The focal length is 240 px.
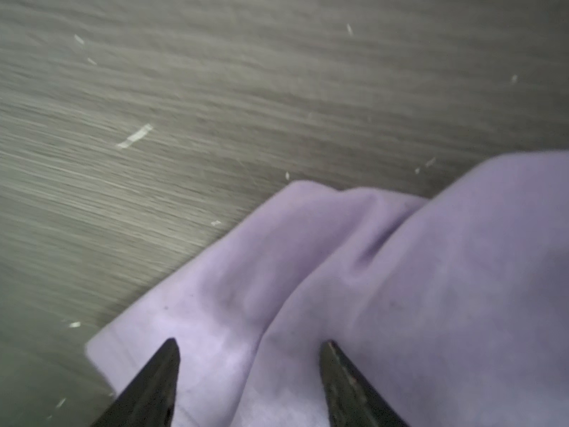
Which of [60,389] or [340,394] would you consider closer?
[340,394]

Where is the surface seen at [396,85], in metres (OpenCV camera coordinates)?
(0.046, -0.050, 0.109)

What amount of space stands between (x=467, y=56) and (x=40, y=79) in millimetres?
206

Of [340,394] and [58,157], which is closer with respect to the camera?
[340,394]

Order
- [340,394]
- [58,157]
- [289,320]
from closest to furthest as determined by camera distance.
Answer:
[340,394] < [289,320] < [58,157]

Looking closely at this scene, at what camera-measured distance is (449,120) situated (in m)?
0.11

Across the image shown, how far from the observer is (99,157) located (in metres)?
0.12

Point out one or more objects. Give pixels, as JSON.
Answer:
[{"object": "lavender cloth", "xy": [403, 277]}]

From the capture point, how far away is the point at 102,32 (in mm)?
111

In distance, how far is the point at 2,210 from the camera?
4.89 inches

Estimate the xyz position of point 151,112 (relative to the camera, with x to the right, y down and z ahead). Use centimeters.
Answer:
(-6.8, -4.8, 11.4)

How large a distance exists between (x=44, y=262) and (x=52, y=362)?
0.06 m

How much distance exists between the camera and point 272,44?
0.357 ft

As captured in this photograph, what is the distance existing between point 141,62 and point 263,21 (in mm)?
63

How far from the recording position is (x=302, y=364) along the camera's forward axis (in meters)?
0.10

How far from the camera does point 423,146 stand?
0.364 feet

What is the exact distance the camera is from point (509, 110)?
108mm

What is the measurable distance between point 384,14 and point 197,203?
0.367ft
